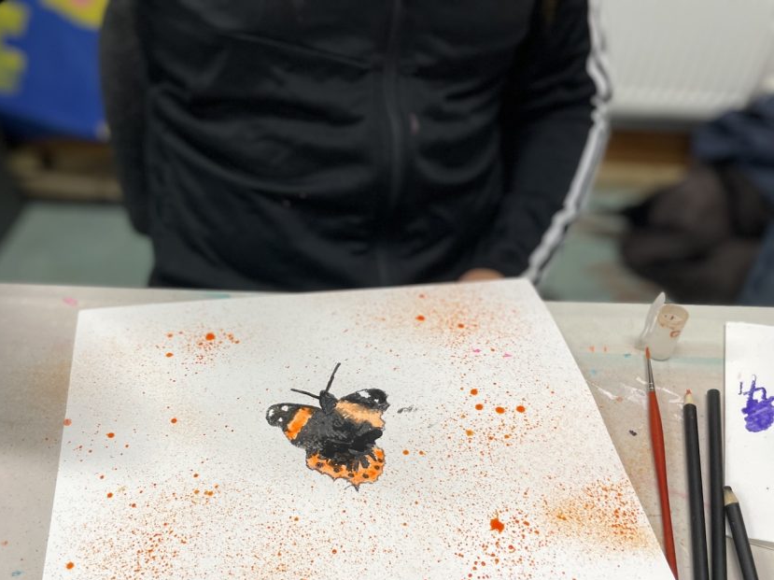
[request] The black pencil seen at (698, 543) and the white paper sheet seen at (297, 529): distance in cm?
[reply] around 20.5 centimeters
[request] How far is the white paper sheet seen at (297, 529) from me, looking through this camera in cm?
[reply] around 41.8 centimeters
[request] Find the distance between the black pencil seen at (698, 543) and the camera. Use cm.
[reply] around 41.3 centimeters
[request] Find the distance between the point at (227, 11) and the point at (598, 372). Use cm.
[reply] around 35.8 centimeters
[request] Is the point at (598, 372) nearer to the point the photo was taken from than the point at (225, 210)?
[reply] yes
[request] If I'm looking through this camera, how far away is the point at (227, 11) in cm?
[reply] around 58.2 centimeters
